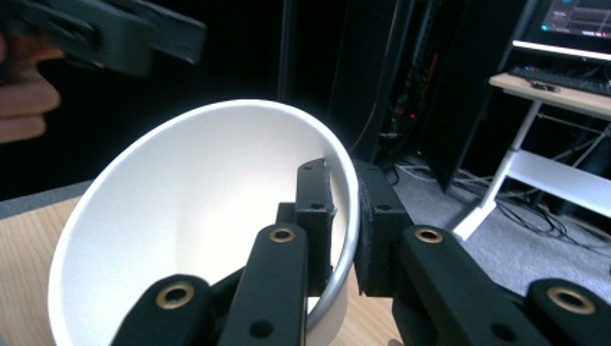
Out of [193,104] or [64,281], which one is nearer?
[64,281]

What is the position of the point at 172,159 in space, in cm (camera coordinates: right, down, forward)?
(-6.1, -0.6, 14.4)

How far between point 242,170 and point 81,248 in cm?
7.7

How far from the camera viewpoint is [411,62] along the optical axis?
191.8 cm

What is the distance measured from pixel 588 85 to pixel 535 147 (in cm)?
55.7

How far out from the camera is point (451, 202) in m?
1.77

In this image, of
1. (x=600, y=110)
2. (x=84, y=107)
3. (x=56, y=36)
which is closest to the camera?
(x=56, y=36)

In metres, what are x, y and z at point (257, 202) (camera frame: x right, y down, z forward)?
(-0.026, 0.016, 0.170)

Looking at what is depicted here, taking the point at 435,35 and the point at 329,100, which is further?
the point at 435,35

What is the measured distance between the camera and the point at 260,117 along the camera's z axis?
13.7cm

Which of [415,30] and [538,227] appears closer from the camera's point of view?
[538,227]

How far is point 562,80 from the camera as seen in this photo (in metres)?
1.19

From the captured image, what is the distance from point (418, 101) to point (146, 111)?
5.129 feet

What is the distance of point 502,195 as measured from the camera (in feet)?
6.05

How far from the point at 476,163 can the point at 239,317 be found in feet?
7.14

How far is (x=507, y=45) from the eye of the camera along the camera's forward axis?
1261 mm

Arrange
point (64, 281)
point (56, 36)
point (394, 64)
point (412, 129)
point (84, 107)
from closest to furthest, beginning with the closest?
point (64, 281), point (56, 36), point (84, 107), point (394, 64), point (412, 129)

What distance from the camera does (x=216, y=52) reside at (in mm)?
1391

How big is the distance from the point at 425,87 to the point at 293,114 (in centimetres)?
203.9

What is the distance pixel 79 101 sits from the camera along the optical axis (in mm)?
1092

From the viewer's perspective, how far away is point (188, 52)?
0.645 ft

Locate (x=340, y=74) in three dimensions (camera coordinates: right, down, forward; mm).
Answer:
(176, -480, 1531)

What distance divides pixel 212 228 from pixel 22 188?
4.303 ft
